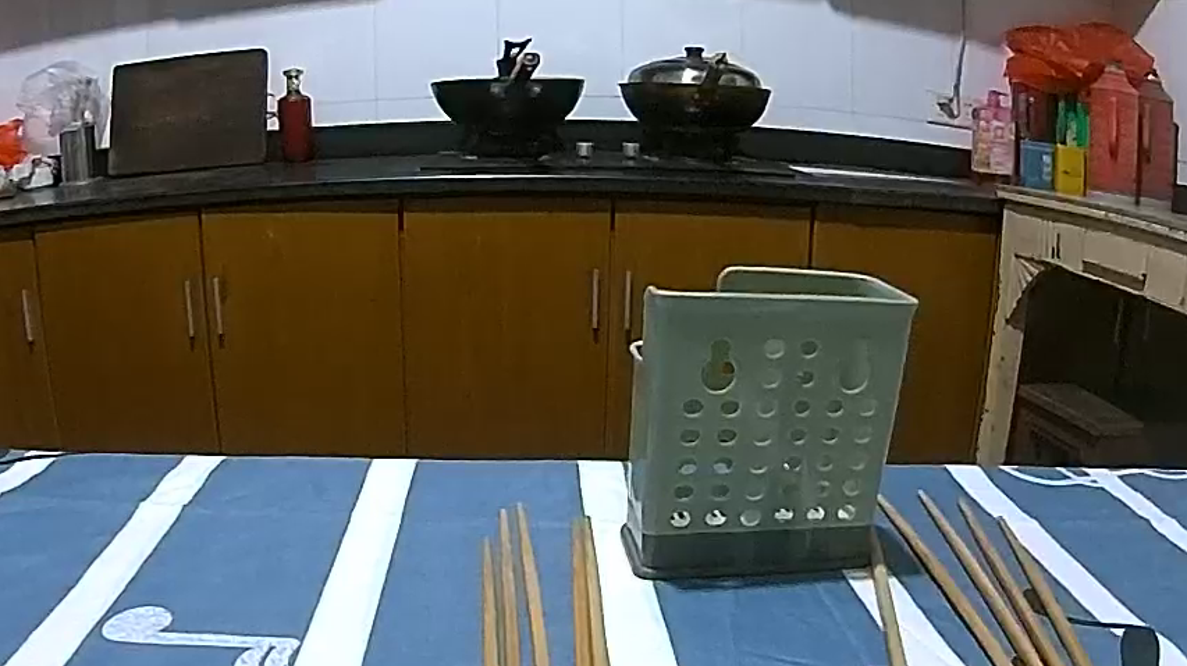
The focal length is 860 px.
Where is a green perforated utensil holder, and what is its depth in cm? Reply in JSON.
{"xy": [768, 378], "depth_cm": 38.3}
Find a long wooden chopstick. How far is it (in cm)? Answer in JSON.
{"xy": [490, 630], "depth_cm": 37.3}
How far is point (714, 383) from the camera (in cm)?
38.2
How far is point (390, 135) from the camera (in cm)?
198.5
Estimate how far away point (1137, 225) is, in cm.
96.9
